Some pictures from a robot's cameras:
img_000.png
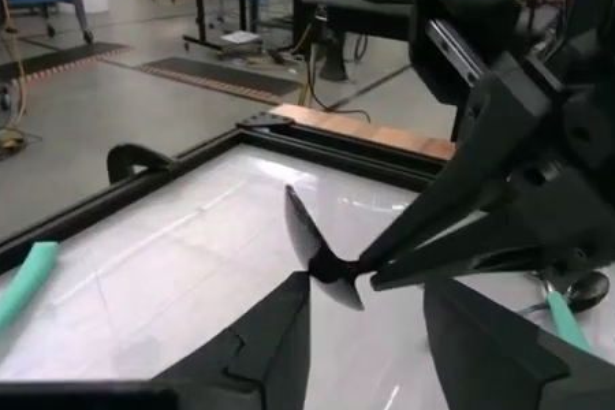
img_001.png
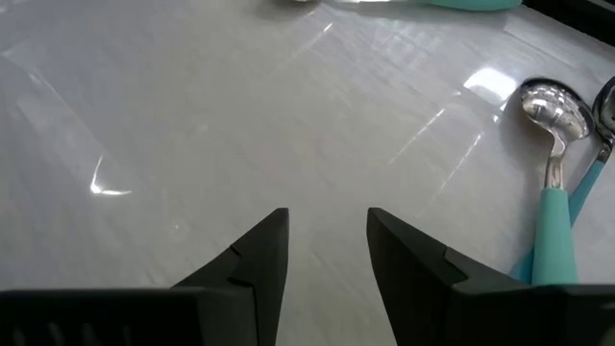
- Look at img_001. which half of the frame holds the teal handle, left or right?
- right
